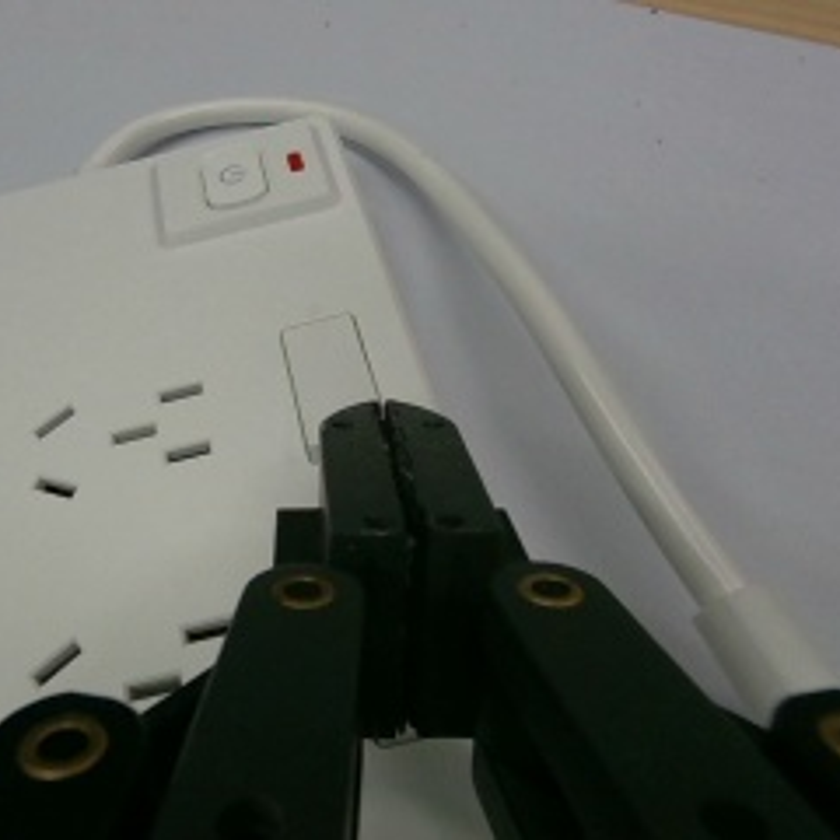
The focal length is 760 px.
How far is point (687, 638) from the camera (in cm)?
12.3
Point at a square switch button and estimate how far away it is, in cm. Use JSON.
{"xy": [225, 187], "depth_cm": 15.9}
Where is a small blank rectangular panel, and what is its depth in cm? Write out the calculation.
Position in the image: (330, 376)
Edges: (291, 396), (372, 374)
Apparent size = sqrt((372 - 291)**2 + (396 - 374)**2) = 84 px
Actual size ~ 1.4 cm
Depth = focal length * actual size / apparent size = 760 * 1.4 / 84 = 12.7 cm
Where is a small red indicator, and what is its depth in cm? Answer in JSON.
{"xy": [299, 166], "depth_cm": 16.1}
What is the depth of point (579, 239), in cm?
17.4
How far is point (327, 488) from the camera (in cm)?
8.3
